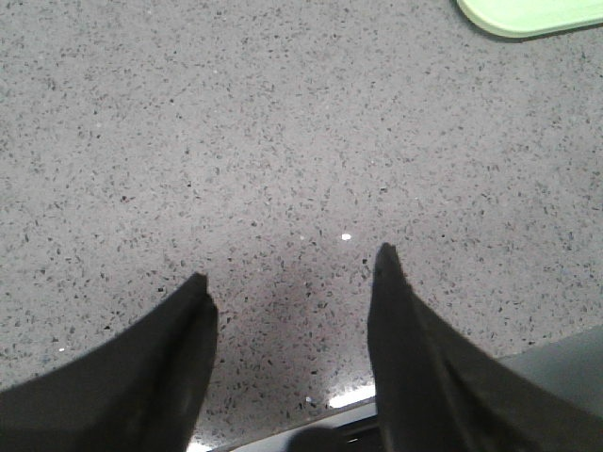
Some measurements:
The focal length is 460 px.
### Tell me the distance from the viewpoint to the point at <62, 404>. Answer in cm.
6.4 cm.

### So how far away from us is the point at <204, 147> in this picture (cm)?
25.4 cm.

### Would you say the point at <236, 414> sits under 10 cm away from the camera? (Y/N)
N.

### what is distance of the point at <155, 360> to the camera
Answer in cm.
7.9 cm.

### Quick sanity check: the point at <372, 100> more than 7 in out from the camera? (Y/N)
Y.

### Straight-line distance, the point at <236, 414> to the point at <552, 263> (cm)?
17.6 cm.

